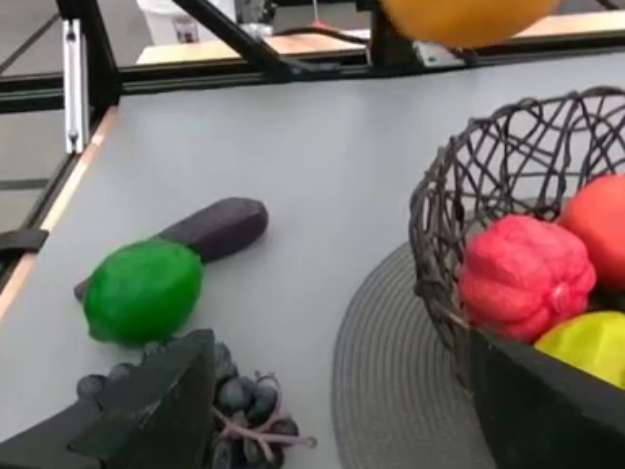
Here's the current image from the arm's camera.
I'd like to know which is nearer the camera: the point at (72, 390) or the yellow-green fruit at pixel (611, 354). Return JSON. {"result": "yellow-green fruit at pixel (611, 354)"}
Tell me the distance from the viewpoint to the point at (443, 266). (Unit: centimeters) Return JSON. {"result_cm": 32.6}
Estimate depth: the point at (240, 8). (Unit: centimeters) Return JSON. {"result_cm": 250.5}
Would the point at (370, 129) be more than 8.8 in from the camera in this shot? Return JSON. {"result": true}
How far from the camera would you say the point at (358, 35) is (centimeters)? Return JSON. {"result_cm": 75.7}
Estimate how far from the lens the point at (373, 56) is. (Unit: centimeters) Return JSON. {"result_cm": 63.5}
